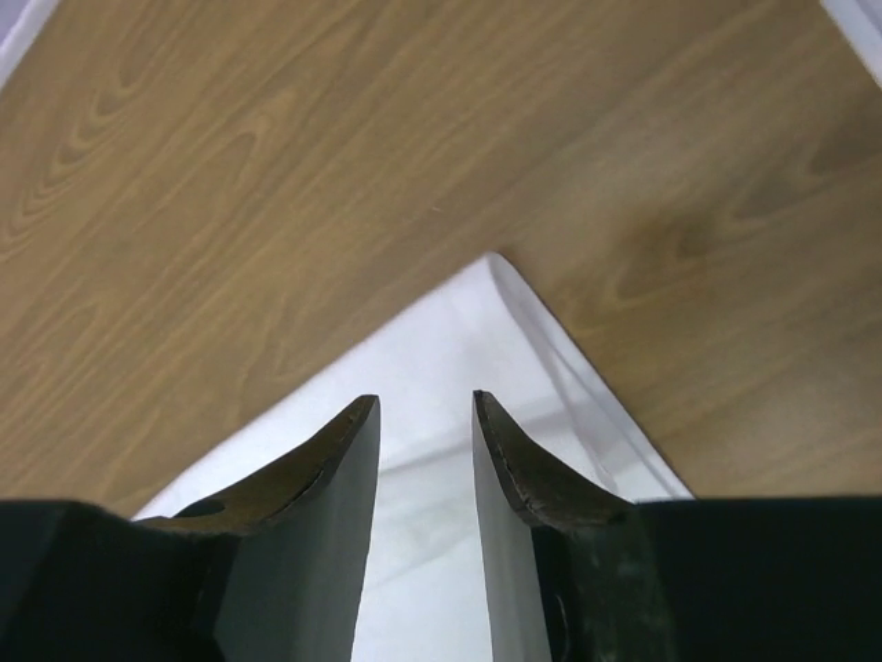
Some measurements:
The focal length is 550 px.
Check whether the white cloth at <478, 331> lies right of the TCP. Reply YES or NO.
=> YES
Give me the range from the camera to the white cloth at <478, 331>.
=> Looks like 9.4 inches.
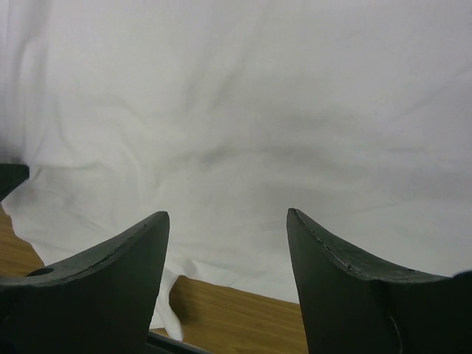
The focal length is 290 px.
Give me the range from the camera to the white fabric at <220, 113>.
=> Looks like 8.8 inches.
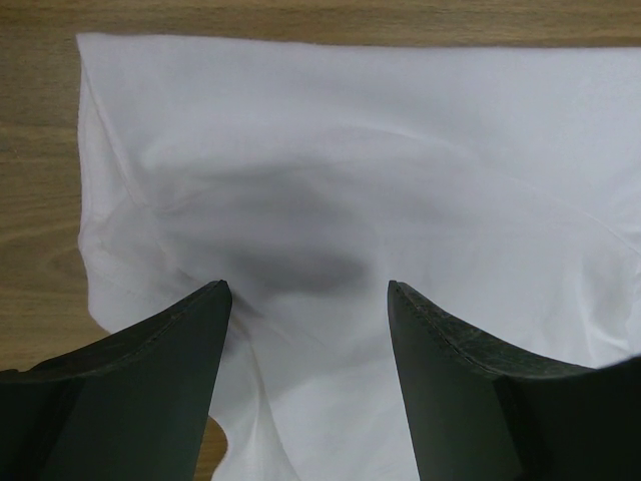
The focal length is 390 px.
Give me the range from the camera to the white cloth at <307, 175>.
=> Looks like 6.0 inches.
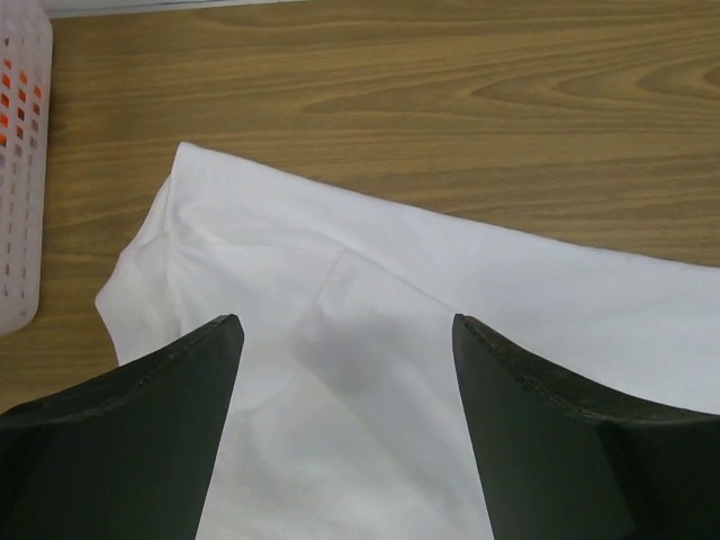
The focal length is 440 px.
Give me the range from the camera to the white cloth at <345, 443>.
=> Looks like 9.1 inches.
